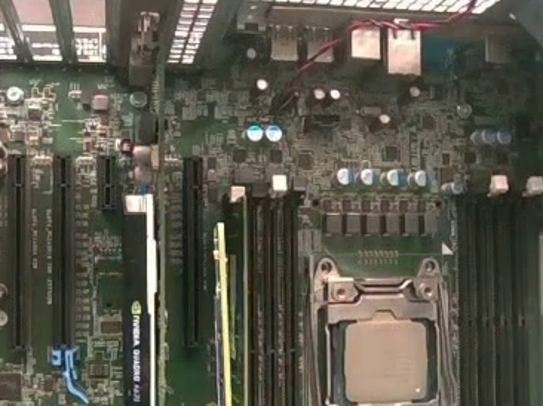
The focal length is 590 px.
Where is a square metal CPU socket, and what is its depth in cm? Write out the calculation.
Pixel: (382, 360)
Edge pixels: (385, 311), (385, 402)
Size in the image = 402 - 311 = 91 px
Actual size ~ 4.5 cm
Distance = focal length * actual size / size in the image = 590 * 4.5 / 91 = 29.2 cm
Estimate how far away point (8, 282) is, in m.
0.272
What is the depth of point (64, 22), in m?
0.231
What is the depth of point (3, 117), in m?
0.276
